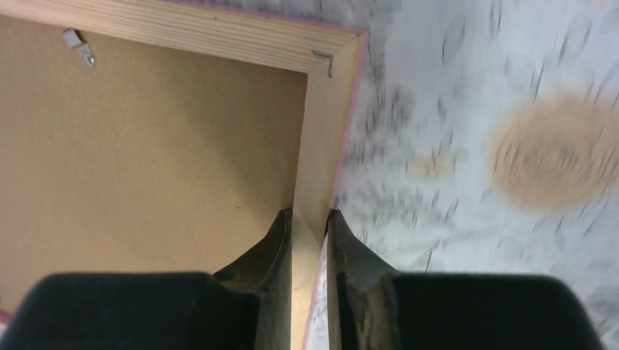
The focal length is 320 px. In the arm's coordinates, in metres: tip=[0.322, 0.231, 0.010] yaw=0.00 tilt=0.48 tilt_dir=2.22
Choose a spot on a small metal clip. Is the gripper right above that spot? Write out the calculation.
Small metal clip: at (79, 45)
Where the gripper would land: (314, 211)
Gap right in the picture: about -0.110 m
Gap up in the picture: about 0.074 m
Picture right, in the arm's axes = (cos(yaw), sin(yaw)) = (cos(0.00), sin(0.00)) = (1.000, 0.000)
Picture up, in the arm's axes = (-sin(yaw), cos(yaw)) = (0.000, 1.000)
Move = gap right * picture right + gap up * picture up = -0.110 * (1.000, 0.000) + 0.074 * (0.000, 1.000) = (-0.110, 0.074) m
Goal = tip + move = (0.322, 0.231) + (-0.110, 0.074) = (0.212, 0.305) m
Distance to move = sqrt((-0.110)^2 + 0.074^2) = 0.133 m
Lined up (within 0.02 m)? 0.133 >= 0.02, so no
